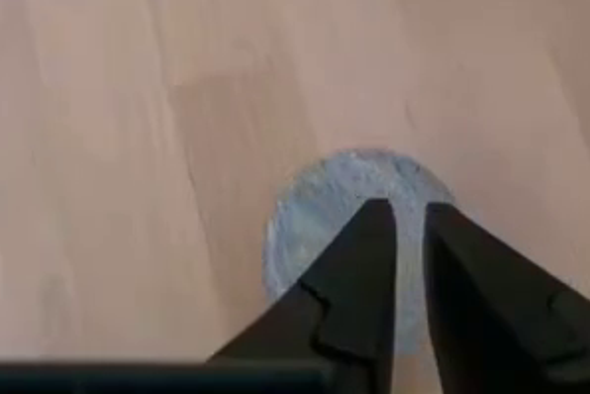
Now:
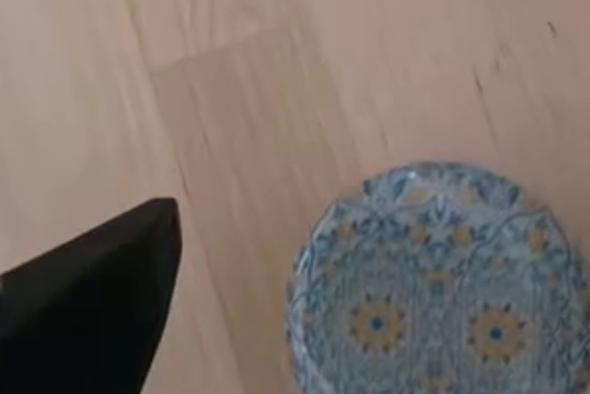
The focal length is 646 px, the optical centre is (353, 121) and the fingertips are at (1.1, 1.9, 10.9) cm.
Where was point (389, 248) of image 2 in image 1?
[334, 202]
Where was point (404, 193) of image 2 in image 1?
[346, 163]
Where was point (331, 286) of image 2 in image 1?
[294, 229]
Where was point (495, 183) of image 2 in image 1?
[407, 164]
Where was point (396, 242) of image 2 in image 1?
[339, 198]
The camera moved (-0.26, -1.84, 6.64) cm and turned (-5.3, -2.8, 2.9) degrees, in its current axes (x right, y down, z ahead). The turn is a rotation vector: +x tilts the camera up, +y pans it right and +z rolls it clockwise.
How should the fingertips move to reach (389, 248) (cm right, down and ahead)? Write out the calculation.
Match in image 1: (334, 202)
Lens distortion: small
With the camera's turn undone = (334, 202) rotated by (5.3, 2.8, -2.9) degrees = (368, 142)
Parallax in y = 142 - 248 = -106 px
Pixels from centre = 142 - 121 = 21 px
Depth = (focal length * move down - pixels from centre * move ahead) / parallax = (646 * (-1.84) - 21 * 6.64) / (-106) = (-1188.64 - 139.44) / (-106) = -1328.08 / (-106) = 12.5 cm
Right of the camera = (x - centre x) * depth / focal length = (389 - 353) * 12.5 / 646 = 0.7 cm
Down from the camera = (y - centre y) * depth / focal length = (248 - 121) * 12.5 / 646 = 2.5 cm
From the fingertips = (right, down, depth) - fingertips = (0.7, 2.5, 12.5) - (1.1, 1.9, 10.9) = (-0.4, 0.6, 1.6) cm
Between the fingers? maybe
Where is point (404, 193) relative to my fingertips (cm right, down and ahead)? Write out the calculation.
Match in image 1: (346, 163)
Lens distortion: small
With the camera's turn undone = (346, 163) rotated by (5.3, 2.8, -2.9) degrees = (378, 103)
Parallax in y = 103 - 193 = -90 px
Pixels from centre = 103 - 121 = -18 px
Depth = (focal length * move down - pixels from centre * move ahead) / parallax = (646 * (-1.84) - (-18) * 6.64) / (-90) = (-1188.64 - (-119.52)) / (-90) = -1069.12 / (-90) = 11.9 cm
Right of the camera = (x - centre x) * depth / focal length = (404 - 353) * 11.9 / 646 = 0.9 cm
Down from the camera = (y - centre y) * depth / focal length = (193 - 121) * 11.9 / 646 = 1.3 cm
From the fingertips = (right, down, depth) - fingertips = (0.9, 1.3, 11.9) - (1.1, 1.9, 10.9) = (-0.2, -0.6, 1.0) cm
Between the fingers? maybe
